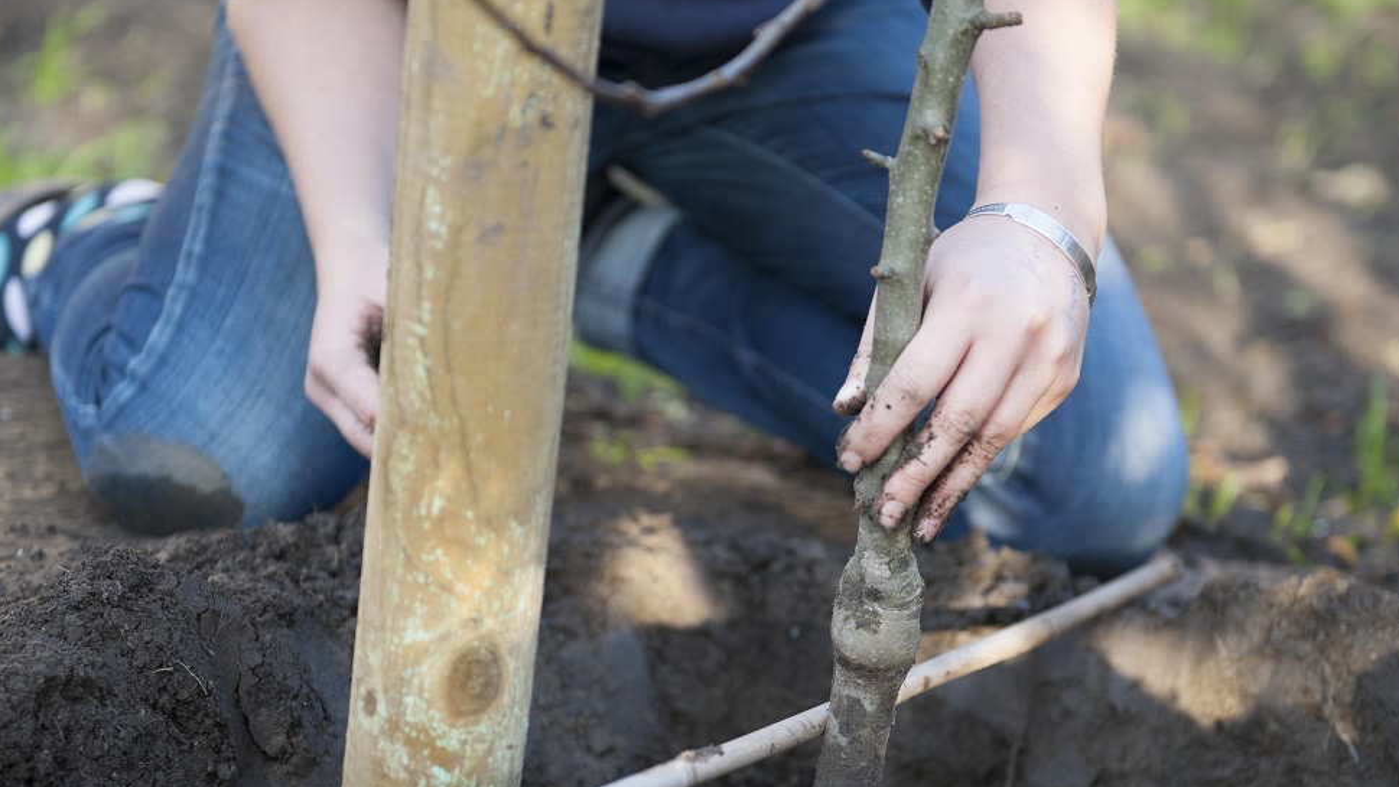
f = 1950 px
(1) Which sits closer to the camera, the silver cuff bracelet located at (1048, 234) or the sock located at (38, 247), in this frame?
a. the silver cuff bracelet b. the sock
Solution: a.
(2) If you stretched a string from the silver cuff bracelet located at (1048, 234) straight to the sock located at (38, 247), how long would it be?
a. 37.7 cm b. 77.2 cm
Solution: b.
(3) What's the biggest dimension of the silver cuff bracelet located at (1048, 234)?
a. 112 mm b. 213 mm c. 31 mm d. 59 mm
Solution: d.
